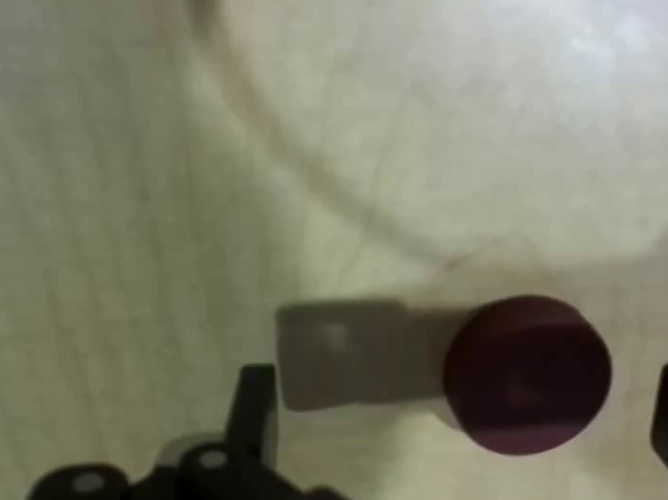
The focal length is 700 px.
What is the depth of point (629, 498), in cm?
20.4
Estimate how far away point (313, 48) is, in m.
0.141
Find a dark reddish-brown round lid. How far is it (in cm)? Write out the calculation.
Position in the image: (528, 360)
Opposite edges: (467, 433), (583, 317)
Size in the image = √((583 − 467)² + (433 − 317)²) = 164 px
Actual size ≈ 3.8 cm
Distance from the camera = focal length × actual size ÷ size in the image = 700 × 3.8 ÷ 164 = 16.2 cm
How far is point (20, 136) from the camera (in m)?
0.142
